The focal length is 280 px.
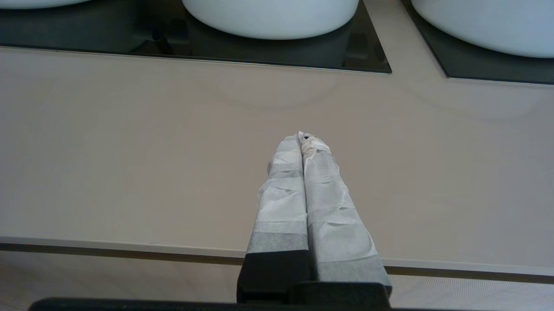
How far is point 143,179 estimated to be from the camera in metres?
0.24

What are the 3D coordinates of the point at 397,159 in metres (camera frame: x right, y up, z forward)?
(0.113, -0.002, 0.264)

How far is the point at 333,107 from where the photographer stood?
30.6 centimetres

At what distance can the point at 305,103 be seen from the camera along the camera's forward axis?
30.7 cm

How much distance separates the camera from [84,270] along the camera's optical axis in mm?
205

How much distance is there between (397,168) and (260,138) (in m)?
0.13

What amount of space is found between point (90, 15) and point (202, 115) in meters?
0.29

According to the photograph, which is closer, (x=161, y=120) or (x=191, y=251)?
(x=191, y=251)

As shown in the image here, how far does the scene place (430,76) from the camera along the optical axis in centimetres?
35.0

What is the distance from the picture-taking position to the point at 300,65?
1.145ft

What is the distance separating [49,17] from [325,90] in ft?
1.36

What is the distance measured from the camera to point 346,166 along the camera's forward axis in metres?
0.26

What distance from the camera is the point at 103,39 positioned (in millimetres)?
368

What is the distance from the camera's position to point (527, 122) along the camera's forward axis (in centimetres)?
30.4

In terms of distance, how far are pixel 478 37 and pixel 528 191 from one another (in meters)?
0.24

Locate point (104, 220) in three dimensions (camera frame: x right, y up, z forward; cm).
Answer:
(-13.4, -4.9, 21.3)

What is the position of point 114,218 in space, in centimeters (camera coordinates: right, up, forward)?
(-12.7, -4.8, 21.4)

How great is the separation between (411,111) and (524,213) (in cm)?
13.7

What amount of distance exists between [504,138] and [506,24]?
0.17 meters

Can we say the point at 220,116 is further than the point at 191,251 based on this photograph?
Yes
